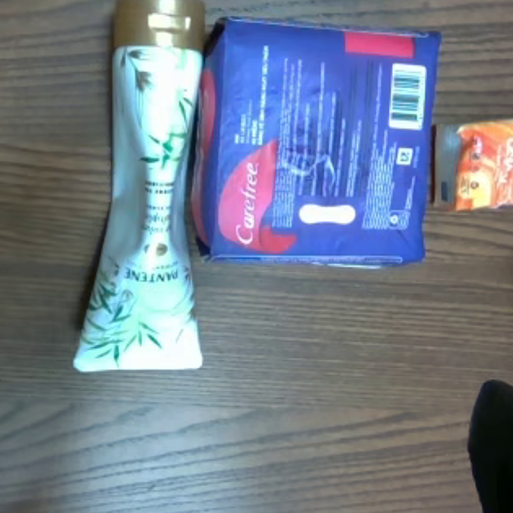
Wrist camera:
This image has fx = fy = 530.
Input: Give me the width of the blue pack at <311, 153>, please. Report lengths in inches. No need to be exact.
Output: It's about 5in across.
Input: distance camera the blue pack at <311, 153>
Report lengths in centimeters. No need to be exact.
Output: I'd estimate 27cm.
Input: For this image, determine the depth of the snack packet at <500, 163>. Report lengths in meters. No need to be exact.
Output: It's roughly 0.31m from the lens.
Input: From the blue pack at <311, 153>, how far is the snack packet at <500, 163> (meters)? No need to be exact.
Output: It's about 0.13m.
